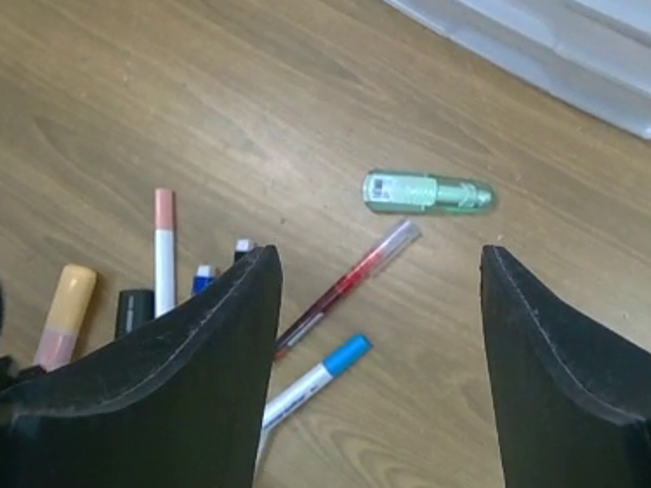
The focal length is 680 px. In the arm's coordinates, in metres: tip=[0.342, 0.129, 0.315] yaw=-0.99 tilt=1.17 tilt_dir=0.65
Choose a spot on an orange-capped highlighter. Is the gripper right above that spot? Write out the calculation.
Orange-capped highlighter: pixel (78, 280)
Going straight down, the gripper lands at: (467, 336)
Error right in the image ≈ -0.263 m
Error up in the image ≈ 0.040 m
Image right, in the arm's axes = (cos(yaw), sin(yaw)) = (cos(-0.99), sin(-0.99)) = (0.549, -0.836)
Image up, in the arm's axes = (-sin(yaw), cos(yaw)) = (0.836, 0.549)
Move = error right × image right + error up × image up = -0.263 × (0.549, -0.836) + 0.040 × (0.836, 0.549) = (-0.111, 0.242) m
New position = tip + move = (0.342, 0.129) + (-0.111, 0.242) = (0.231, 0.371) m
Length of the move = √((-0.111)² + 0.242²) = 0.266 m
Lined up (within 0.02 m)? 0.266 ≥ 0.02, so no
